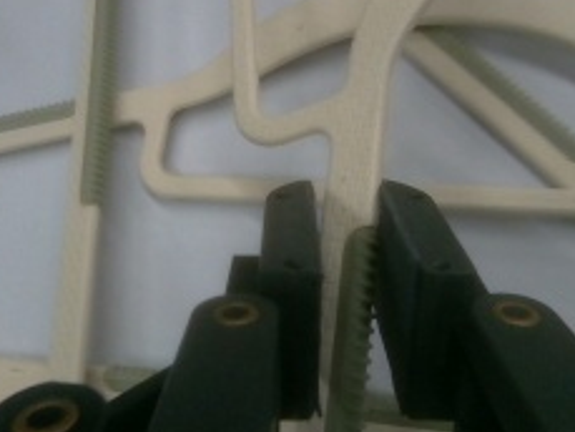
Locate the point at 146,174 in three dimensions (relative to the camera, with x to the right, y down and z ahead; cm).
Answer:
(-3.9, -1.2, 15.2)

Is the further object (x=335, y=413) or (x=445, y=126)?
(x=445, y=126)

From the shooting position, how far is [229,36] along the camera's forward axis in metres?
0.16

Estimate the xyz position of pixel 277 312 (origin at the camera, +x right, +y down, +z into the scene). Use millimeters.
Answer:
(-1, 12, 67)

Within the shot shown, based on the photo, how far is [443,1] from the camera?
0.14 meters

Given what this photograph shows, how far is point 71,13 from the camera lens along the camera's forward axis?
18.0cm

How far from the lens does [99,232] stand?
15.2cm

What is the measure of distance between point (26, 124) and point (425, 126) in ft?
0.39

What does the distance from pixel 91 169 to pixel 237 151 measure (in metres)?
0.04

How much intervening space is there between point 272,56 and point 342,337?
95 mm

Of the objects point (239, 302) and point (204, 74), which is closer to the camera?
point (239, 302)

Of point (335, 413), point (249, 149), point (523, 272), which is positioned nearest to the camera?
point (335, 413)

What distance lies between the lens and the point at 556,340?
0.203 ft

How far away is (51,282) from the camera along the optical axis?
0.491 feet

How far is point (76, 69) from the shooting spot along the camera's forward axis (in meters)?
0.17

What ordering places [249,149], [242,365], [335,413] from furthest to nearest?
[249,149], [335,413], [242,365]

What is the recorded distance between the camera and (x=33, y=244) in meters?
0.15

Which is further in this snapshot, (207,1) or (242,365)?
(207,1)

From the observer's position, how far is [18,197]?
6.30 inches

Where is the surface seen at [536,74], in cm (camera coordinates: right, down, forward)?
(6.6, -3.8, 14.2)

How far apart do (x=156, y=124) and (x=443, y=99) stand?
8.0cm

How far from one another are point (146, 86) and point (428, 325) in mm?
124
